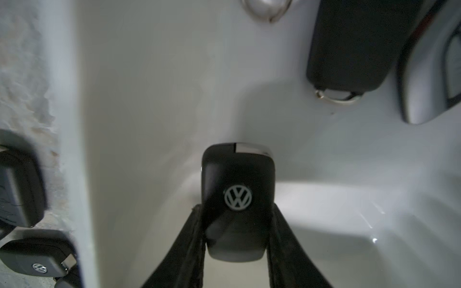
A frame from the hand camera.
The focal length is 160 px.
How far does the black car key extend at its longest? approximately 59 mm
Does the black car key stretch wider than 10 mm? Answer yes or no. yes
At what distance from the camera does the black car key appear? approximately 78 mm
